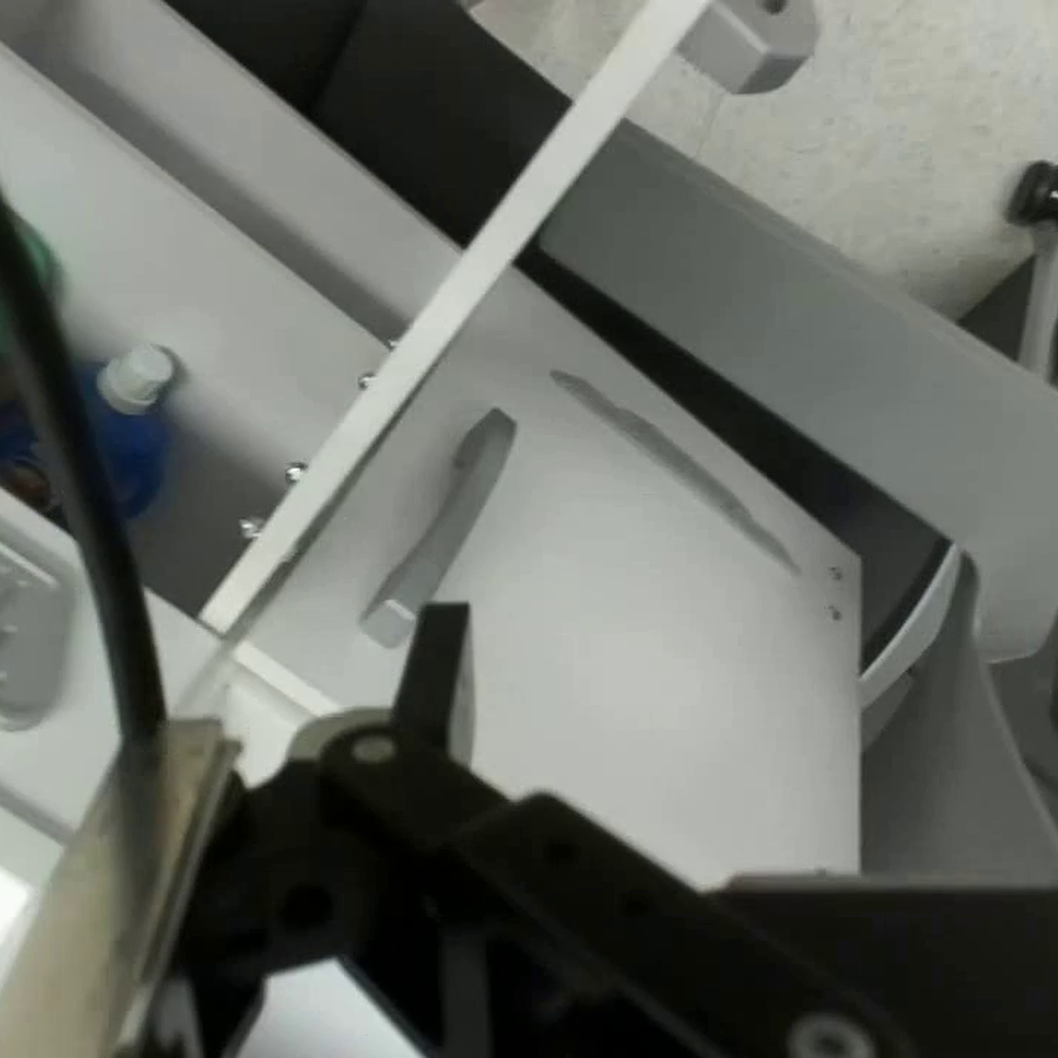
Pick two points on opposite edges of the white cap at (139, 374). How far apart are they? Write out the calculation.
Real span ≈ 3.4 cm
Endpoints: (109, 405), (164, 350)
Span in the image = √((164 − 109)² + (405 − 350)²) = 78 px
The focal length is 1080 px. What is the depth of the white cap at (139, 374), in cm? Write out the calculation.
Depth = focal length × real span ÷ span in the image = 1080 × 3.4 ÷ 78 = 47.1 cm
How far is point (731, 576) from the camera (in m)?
0.48
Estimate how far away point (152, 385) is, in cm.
45.5
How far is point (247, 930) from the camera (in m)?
0.10
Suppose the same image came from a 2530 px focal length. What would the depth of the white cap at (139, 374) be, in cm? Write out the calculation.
Depth = focal length × real span ÷ span in the image = 2530 × 3.4 ÷ 78 = 110.3 cm
